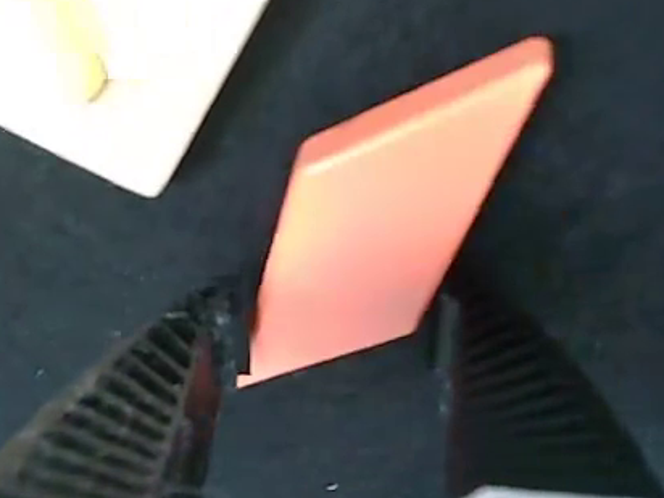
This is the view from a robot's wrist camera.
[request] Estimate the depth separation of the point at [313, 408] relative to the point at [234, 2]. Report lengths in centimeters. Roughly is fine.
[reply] 5 cm farther.
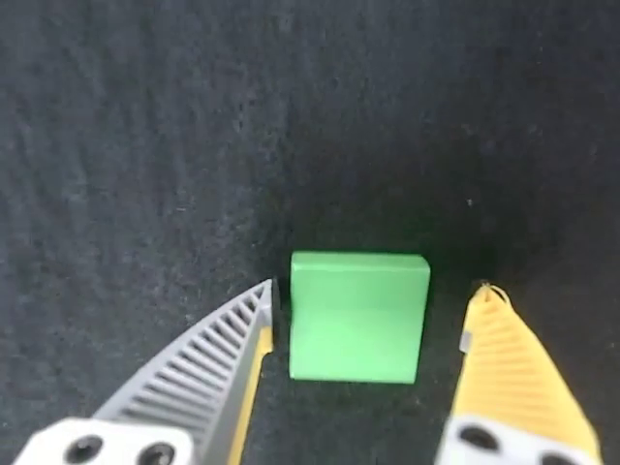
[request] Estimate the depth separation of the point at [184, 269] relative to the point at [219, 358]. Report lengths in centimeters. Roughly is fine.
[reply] 3 cm farther.
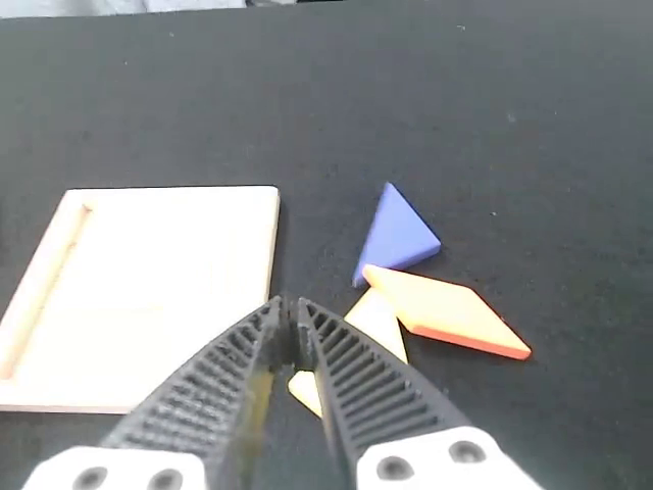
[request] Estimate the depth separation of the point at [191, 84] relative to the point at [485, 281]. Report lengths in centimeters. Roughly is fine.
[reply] 11 cm farther.
